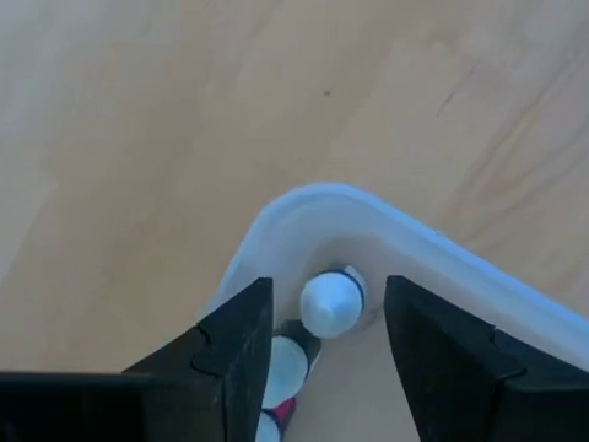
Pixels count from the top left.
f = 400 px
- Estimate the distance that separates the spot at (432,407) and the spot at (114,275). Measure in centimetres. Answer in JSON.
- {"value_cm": 14}
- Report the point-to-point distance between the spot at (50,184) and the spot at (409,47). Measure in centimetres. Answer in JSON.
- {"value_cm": 16}
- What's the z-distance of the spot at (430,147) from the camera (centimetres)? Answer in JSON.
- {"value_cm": 14}
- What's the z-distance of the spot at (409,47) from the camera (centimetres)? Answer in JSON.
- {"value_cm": 15}
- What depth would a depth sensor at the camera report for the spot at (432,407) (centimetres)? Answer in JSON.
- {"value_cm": 8}
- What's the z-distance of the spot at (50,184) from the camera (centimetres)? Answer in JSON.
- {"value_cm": 17}
